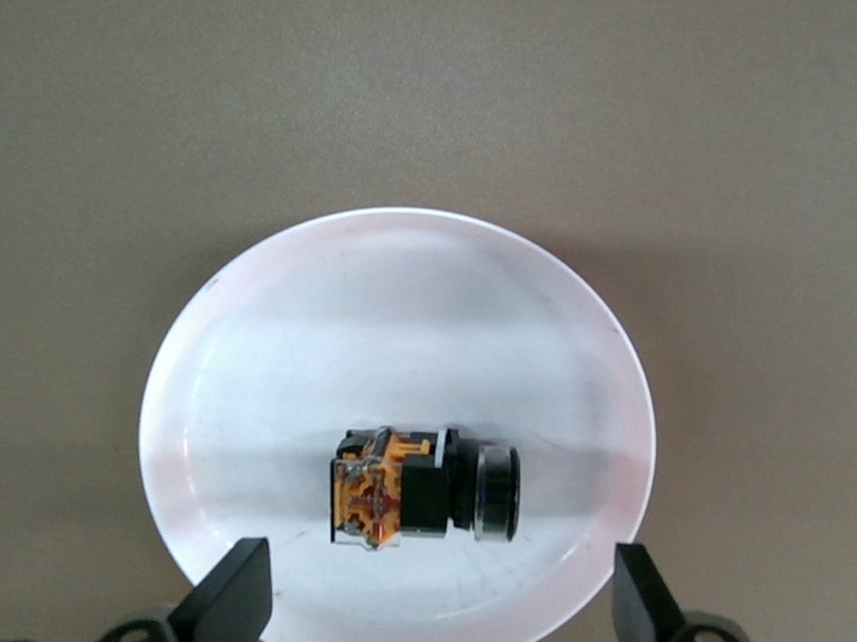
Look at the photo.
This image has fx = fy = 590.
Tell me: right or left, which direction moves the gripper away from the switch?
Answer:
right
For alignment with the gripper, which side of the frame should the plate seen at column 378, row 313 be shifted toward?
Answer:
right
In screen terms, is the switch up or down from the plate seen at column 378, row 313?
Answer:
down
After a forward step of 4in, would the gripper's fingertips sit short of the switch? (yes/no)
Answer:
no
